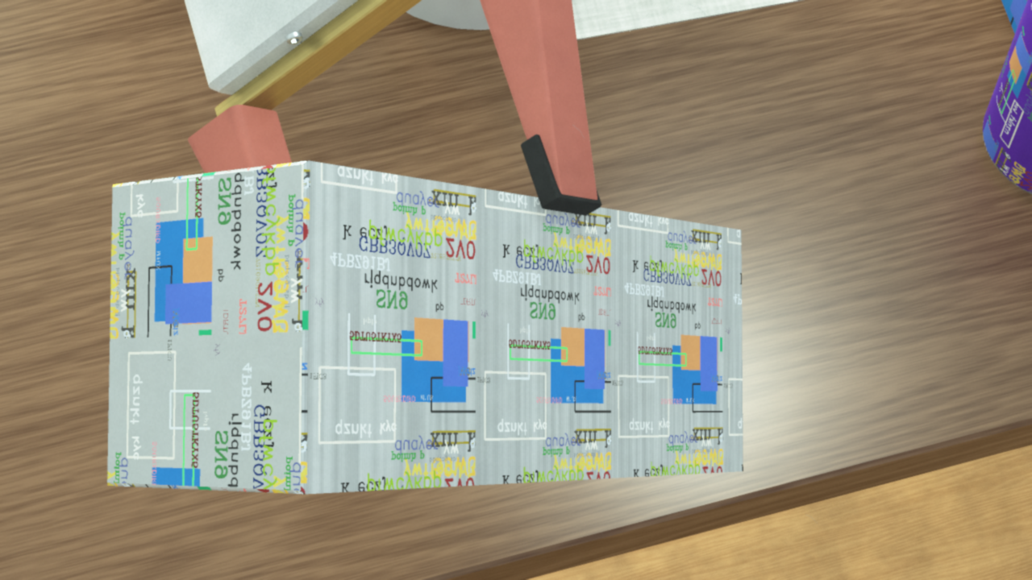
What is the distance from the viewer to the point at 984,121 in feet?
2.729

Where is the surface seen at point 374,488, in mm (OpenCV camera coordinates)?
(-33, 47, 408)

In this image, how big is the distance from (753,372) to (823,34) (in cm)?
19.6

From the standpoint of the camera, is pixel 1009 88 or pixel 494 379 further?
pixel 1009 88

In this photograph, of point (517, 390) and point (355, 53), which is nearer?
point (517, 390)

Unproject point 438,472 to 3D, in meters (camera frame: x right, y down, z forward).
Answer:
(-0.019, 0.045, 0.426)

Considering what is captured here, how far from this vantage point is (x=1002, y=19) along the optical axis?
2.858ft

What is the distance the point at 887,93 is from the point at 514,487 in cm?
27.6

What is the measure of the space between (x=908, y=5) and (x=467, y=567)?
0.370m

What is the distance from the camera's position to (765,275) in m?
0.798

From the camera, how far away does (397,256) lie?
0.418 m

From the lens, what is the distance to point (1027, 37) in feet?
2.478

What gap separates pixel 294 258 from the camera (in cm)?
39.5

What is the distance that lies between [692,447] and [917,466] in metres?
0.280

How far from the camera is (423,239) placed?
0.426 meters

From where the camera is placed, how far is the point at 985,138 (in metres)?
0.826

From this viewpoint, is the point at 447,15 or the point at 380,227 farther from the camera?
the point at 447,15

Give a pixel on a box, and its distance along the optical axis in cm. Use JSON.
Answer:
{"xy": [411, 336], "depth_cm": 42.1}
